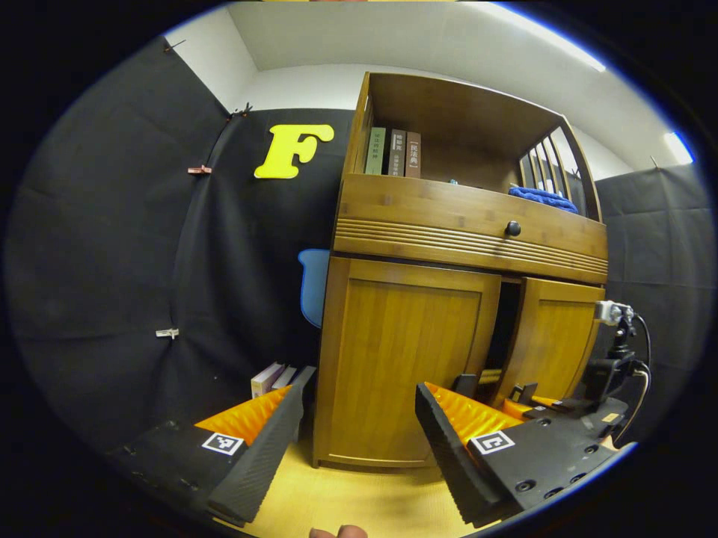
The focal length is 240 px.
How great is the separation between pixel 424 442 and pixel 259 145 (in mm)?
1193

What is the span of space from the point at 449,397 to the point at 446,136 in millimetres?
848

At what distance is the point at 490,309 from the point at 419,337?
0.12 meters

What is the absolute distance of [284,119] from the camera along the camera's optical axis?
80.3cm

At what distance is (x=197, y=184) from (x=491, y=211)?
999 millimetres

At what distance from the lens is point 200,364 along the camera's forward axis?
75.2 cm

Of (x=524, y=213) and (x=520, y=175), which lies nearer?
(x=524, y=213)

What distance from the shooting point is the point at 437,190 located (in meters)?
0.34

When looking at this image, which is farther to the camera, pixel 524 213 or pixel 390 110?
pixel 390 110

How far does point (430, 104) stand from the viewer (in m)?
0.51

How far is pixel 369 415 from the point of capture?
35.2 cm

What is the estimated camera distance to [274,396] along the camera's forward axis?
12.1 centimetres

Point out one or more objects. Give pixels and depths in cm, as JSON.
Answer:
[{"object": "round black knob", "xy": [512, 228], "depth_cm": 30.4}, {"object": "shoe cabinet", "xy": [462, 217], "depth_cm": 33.5}, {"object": "blue cloth", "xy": [541, 197], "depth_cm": 38.5}]

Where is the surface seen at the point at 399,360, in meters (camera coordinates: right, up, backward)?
(0.064, -0.164, -0.349)

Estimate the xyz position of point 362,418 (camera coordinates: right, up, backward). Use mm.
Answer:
(6, -304, -353)

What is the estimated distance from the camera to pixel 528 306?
310 mm

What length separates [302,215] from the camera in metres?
0.78
